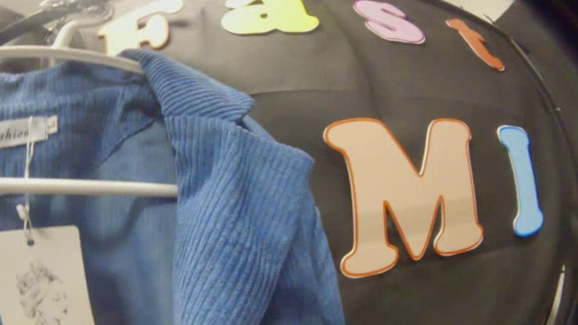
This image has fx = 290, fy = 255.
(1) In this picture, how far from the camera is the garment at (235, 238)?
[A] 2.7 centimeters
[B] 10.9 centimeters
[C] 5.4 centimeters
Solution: B
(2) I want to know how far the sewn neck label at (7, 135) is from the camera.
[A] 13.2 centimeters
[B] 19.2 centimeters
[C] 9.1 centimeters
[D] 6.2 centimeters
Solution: C
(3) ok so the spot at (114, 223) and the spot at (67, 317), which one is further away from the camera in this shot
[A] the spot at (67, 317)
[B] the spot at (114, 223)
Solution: B
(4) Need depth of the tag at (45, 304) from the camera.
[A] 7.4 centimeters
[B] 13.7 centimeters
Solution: A
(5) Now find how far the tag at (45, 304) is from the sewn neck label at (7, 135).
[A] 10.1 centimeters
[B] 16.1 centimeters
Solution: A
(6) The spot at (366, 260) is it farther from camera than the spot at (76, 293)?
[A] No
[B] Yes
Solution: B
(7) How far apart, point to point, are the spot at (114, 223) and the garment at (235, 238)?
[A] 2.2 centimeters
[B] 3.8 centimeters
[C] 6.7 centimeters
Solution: C
